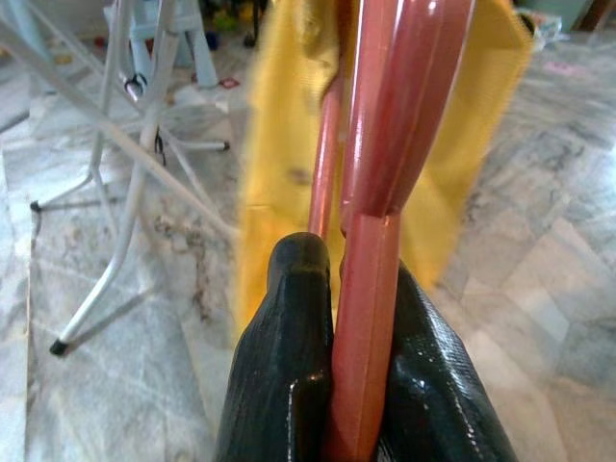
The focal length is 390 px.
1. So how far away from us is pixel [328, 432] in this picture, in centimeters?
5.6 centimeters
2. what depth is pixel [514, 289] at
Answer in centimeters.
98.4 centimeters
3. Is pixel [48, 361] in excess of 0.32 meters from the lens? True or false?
true
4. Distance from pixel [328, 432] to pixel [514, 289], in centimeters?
106.5 centimeters
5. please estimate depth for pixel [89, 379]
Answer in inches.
30.6 inches
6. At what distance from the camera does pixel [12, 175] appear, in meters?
1.184 meters
